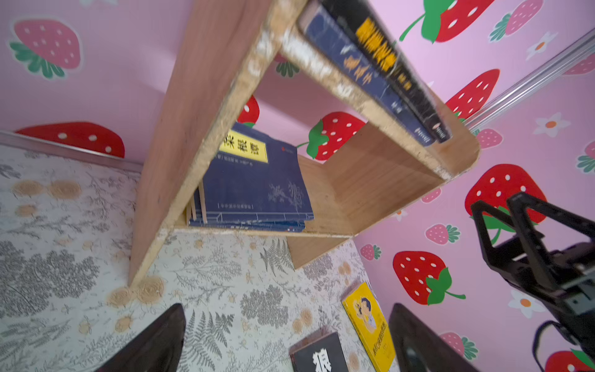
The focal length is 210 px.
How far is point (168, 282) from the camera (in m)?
0.388
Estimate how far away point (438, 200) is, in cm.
72.1
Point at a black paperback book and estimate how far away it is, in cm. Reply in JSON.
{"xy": [321, 357], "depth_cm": 48.1}
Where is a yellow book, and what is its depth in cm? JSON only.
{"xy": [360, 304], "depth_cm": 65.8}
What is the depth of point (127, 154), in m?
0.464
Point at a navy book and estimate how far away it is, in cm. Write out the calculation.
Pixel: (253, 181)
Edges: (255, 129), (257, 222)
Apparent size = sqrt((257 - 255)^2 + (222 - 129)^2) = 93 px
Physical size ≈ 13.2 cm
Depth = focal length * physical size / apparent size = 210 * 13.2 / 93 = 29.8 cm
